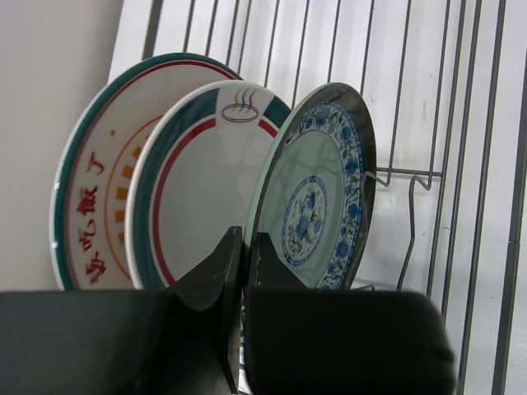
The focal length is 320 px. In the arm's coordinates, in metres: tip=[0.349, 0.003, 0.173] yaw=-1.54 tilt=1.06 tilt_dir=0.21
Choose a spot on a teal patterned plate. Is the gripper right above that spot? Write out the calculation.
Teal patterned plate: at (308, 205)
Where the gripper would land: (309, 243)
Offset right in the picture ≈ 0.019 m
Offset up in the picture ≈ 0.019 m
Picture right, in the arm's axes = (cos(yaw), sin(yaw)) = (cos(-1.54), sin(-1.54)) = (0.031, -1.000)
Picture up, in the arm's axes = (-sin(yaw), cos(yaw)) = (1.000, 0.031)
Move = offset right * picture right + offset up * picture up = 0.019 * (0.031, -1.000) + 0.019 * (1.000, 0.031) = (0.020, -0.018) m
Target = tip + move = (0.349, 0.003) + (0.020, -0.018) = (0.369, -0.015) m
Distance to move = sqrt(0.020^2 + (-0.018)^2) = 0.027 m
Lined up (within 0.02 m)? 0.027 >= 0.02, so no
